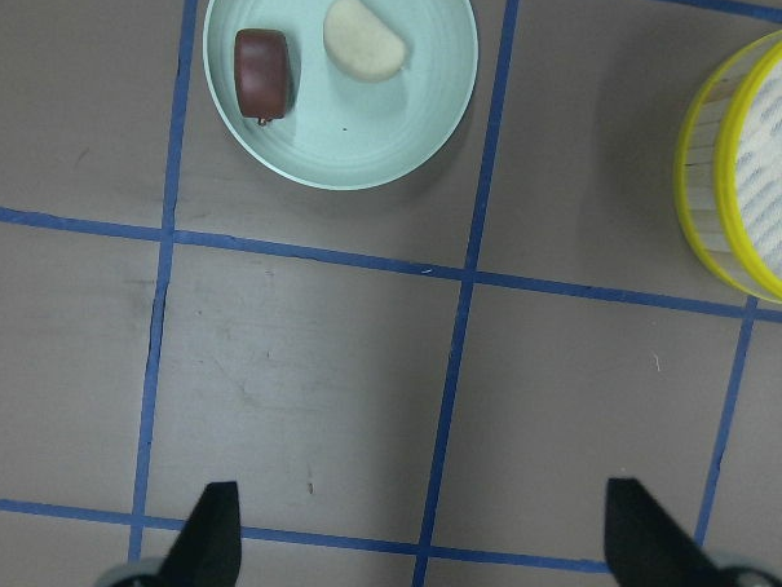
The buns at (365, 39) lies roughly 36 cm from the fingertips.
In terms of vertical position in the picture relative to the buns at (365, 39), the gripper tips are further down.
